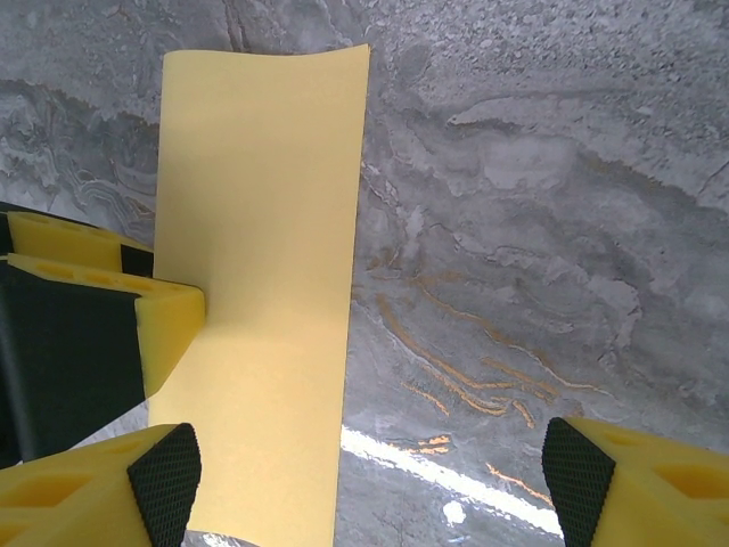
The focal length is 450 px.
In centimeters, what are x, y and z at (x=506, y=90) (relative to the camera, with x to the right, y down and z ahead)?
(4.1, -5.3, 12.9)

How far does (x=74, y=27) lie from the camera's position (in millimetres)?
243

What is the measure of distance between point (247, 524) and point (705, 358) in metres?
0.171

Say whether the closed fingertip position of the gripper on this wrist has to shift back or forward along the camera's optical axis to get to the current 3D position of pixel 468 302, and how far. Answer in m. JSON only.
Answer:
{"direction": "forward", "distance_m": 0.042}

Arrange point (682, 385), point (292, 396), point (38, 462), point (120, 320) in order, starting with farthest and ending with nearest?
point (292, 396) > point (120, 320) > point (682, 385) > point (38, 462)

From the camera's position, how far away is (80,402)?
0.131 metres

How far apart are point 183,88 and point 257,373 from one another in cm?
12.5

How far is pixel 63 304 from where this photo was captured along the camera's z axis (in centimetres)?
12.1

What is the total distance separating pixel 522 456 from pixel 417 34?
13.4 centimetres

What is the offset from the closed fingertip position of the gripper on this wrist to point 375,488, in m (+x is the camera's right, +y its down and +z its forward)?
(0.002, 0.038, 0.057)

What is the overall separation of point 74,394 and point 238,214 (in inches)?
3.28

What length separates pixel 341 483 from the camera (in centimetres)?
15.8

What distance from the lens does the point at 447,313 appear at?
138 mm

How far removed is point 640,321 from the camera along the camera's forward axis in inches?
4.43

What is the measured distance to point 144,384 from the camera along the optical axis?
0.143 meters

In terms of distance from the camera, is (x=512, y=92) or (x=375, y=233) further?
(x=375, y=233)

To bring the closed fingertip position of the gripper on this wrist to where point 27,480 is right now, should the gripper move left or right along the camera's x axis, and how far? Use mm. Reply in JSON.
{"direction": "left", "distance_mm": 54}

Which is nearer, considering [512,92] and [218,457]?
[512,92]

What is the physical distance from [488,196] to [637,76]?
47 millimetres

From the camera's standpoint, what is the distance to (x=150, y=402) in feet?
0.661

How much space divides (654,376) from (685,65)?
0.077m

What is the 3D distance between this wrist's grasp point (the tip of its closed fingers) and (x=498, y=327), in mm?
56

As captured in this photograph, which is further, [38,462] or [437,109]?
[437,109]

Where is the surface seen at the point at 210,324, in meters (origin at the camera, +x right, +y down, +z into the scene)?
(-0.065, 0.021, 0.184)

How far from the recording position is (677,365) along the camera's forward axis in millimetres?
109

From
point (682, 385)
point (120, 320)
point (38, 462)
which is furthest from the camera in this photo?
point (120, 320)

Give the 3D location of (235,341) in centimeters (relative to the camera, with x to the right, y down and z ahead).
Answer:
(-5.3, 2.7, 17.9)
